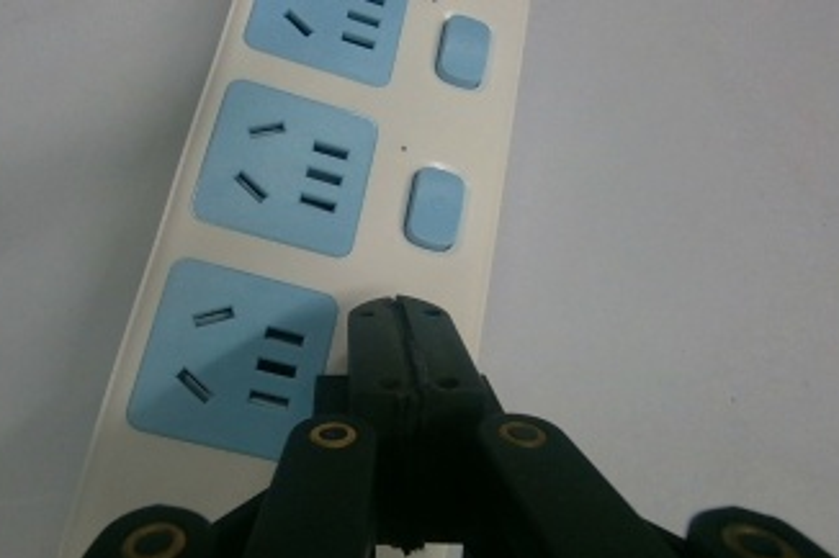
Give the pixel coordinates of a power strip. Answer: [274, 194]
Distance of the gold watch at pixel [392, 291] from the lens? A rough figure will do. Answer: I don't see a gold watch.
